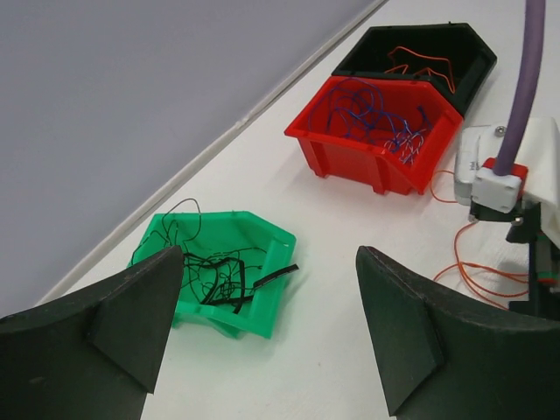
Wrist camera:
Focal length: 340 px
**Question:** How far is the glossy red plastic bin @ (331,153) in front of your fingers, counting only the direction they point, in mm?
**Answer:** about 245 mm

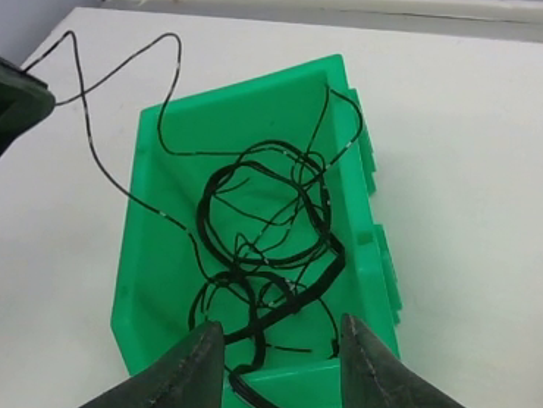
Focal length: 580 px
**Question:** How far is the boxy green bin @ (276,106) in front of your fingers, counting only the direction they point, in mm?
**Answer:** about 189 mm

